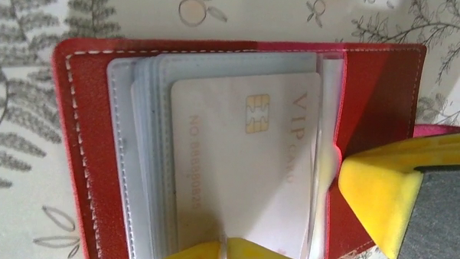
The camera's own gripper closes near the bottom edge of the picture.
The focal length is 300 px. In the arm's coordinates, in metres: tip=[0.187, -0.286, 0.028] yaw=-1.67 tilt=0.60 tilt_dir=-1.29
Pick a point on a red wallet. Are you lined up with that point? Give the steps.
Red wallet: at (382, 73)
Spot straight below the gripper: (201, 233)
Gap right in the picture ≈ 0.089 m
Gap up in the picture ≈ 0.054 m
Picture right, in the arm's axes = (cos(yaw), sin(yaw)) = (cos(-1.67), sin(-1.67)) = (-0.099, -0.995)
Picture up, in the arm's axes = (-sin(yaw), cos(yaw)) = (0.995, -0.099)
Move = gap right · picture right + gap up · picture up = 0.089 · (-0.099, -0.995) + 0.054 · (0.995, -0.099) = (0.045, -0.094) m
Target = tip + move = (0.187, -0.286) + (0.045, -0.094) = (0.232, -0.380) m
Length of the move = √(0.045² + (-0.094)²) = 0.104 m
Lined up (within 0.02 m)? 0.104 ≥ 0.02, so no
